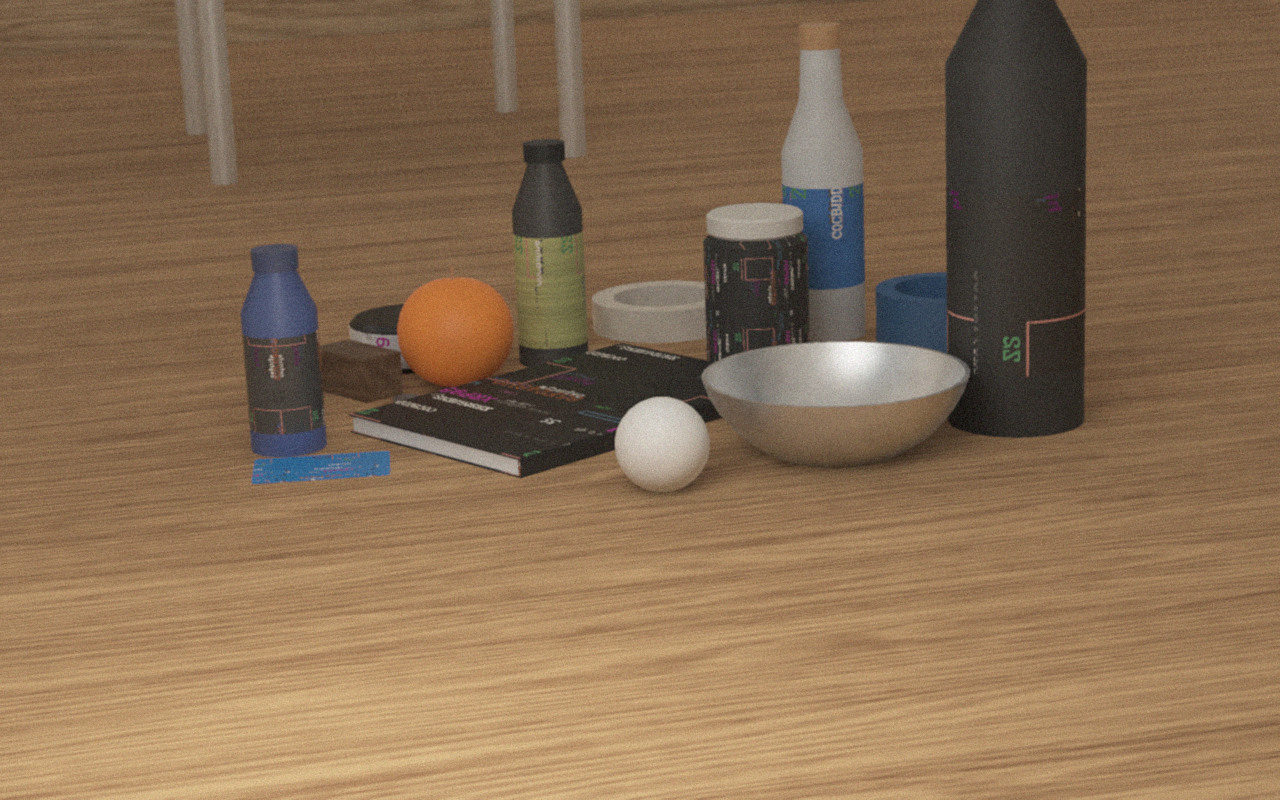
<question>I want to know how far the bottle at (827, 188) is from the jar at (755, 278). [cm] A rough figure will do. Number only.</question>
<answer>12</answer>
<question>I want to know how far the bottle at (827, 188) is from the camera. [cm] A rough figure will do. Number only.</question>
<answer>181</answer>
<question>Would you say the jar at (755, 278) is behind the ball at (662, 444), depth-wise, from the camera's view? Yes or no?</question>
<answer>Yes</answer>
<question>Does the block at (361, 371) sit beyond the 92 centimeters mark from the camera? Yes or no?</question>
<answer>Yes</answer>
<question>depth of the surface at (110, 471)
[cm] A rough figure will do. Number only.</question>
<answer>158</answer>
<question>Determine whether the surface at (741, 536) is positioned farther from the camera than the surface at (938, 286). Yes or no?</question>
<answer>No</answer>
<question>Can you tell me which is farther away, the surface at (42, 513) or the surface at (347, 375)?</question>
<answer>surface at (347, 375)</answer>
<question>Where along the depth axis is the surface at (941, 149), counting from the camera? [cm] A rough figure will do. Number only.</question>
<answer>267</answer>
